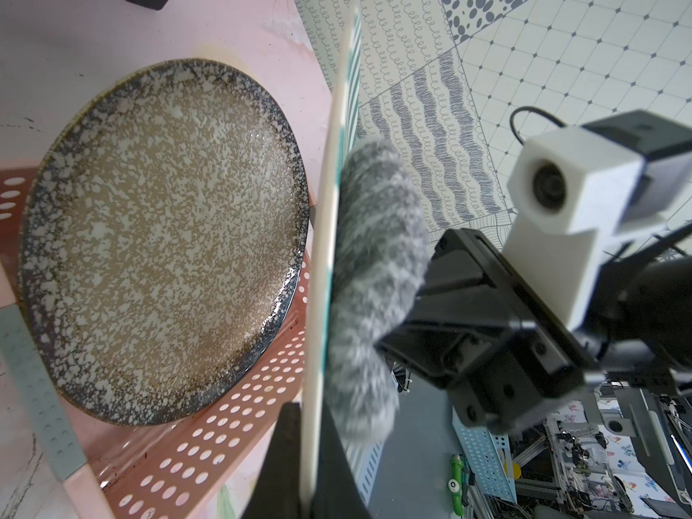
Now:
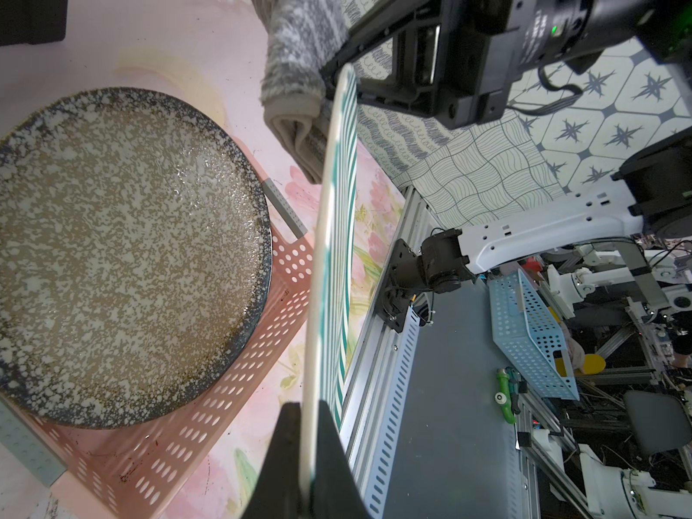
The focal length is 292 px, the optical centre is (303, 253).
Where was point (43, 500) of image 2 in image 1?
[2, 501]
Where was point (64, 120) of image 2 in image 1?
[188, 79]
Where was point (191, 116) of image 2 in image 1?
[279, 123]
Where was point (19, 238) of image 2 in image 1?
[106, 176]
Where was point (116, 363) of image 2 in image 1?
[139, 347]
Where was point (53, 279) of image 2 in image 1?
[118, 232]
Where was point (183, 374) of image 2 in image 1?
[191, 380]
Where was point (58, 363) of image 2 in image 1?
[88, 328]
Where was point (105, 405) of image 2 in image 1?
[115, 393]
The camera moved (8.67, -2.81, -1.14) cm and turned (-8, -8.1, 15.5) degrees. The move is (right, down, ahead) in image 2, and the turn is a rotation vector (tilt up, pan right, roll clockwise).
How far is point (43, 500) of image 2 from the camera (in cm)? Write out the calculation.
Match in image 1: (2, 501)
Lens distortion: small, but non-square pixels can throw off triangulation
Depth by eye: about 22.2 cm
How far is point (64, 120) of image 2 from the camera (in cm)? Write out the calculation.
Match in image 1: (188, 79)
Lens distortion: small, but non-square pixels can throw off triangulation
Depth by eye: about 20.5 cm
